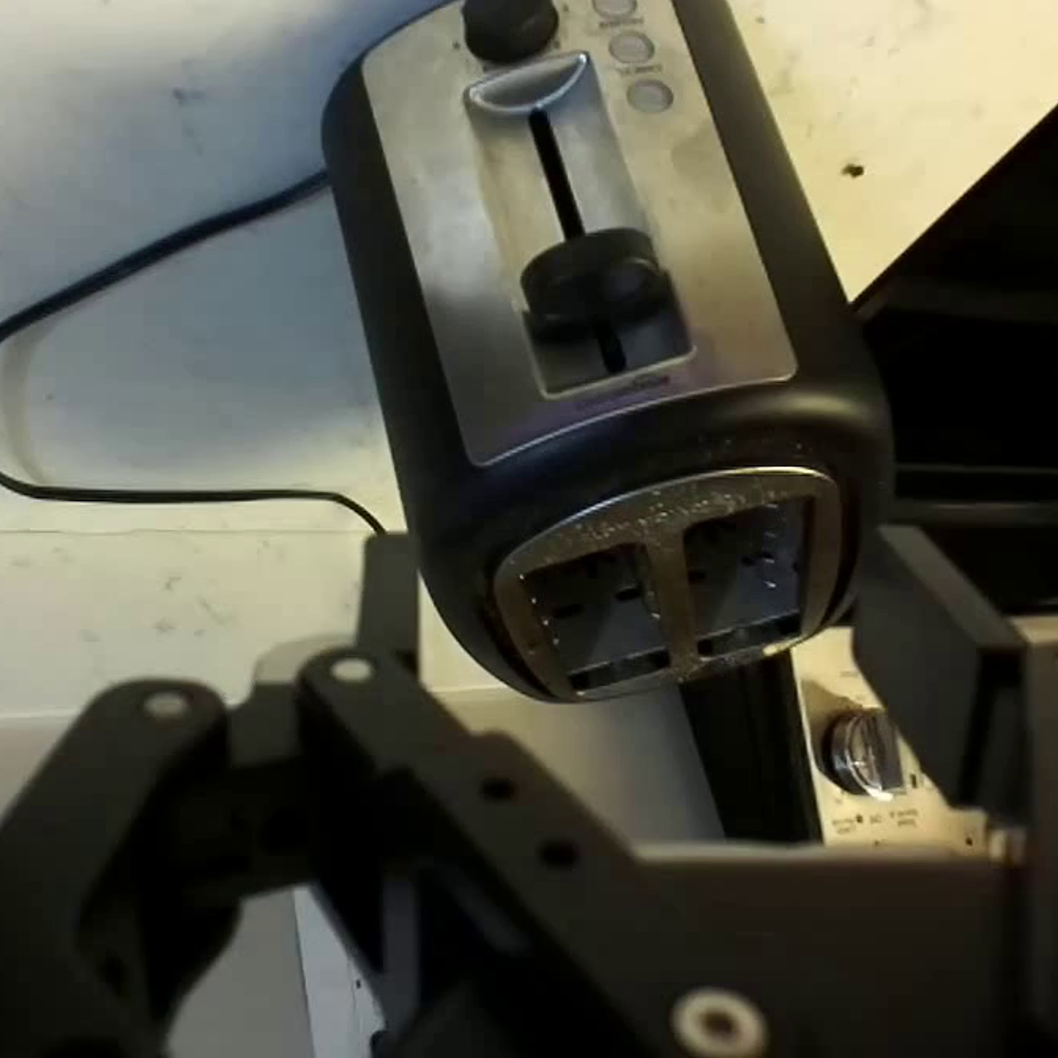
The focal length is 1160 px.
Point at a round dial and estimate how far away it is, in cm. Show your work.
Pixel: (510, 18)
Edges: (465, 34), (551, 1)
Span in the image = √((551 - 465)² + (34 - 1)²) = 92 px
Actual span ≈ 2.6 cm
Depth = focal length × actual span / span in the image = 1160 × 2.6 / 92 = 32.8 cm
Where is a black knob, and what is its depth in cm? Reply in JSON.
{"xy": [596, 286], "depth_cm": 30.1}
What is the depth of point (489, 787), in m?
0.095
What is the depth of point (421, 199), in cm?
34.3
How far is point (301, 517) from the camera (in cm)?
69.9
